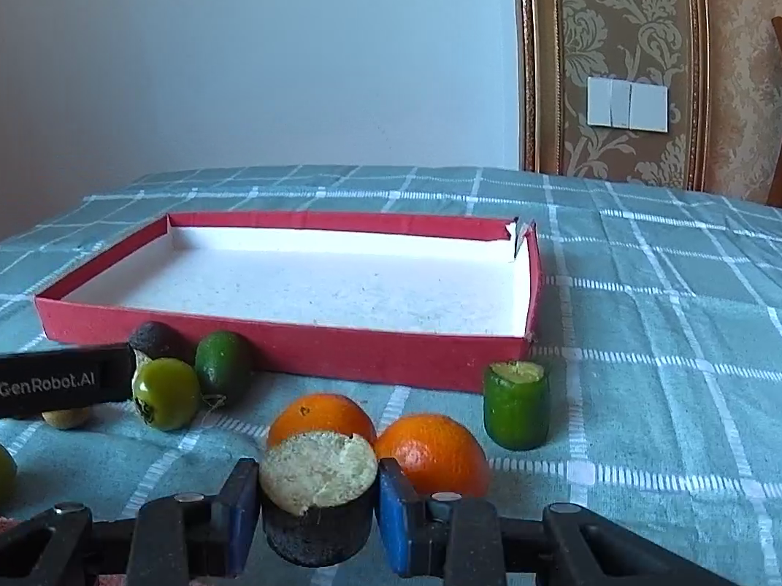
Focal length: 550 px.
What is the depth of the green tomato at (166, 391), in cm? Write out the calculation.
Actual size ≈ 3.6 cm
Opposite edges: (166, 357), (166, 430)
Size in pixels = 430 - 357 = 73 px
Distance = focal length × actual size / size in pixels = 550 × 3.6 / 73 = 27.1 cm
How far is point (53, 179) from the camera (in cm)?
106.0
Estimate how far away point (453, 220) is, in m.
0.422
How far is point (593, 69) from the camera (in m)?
0.800
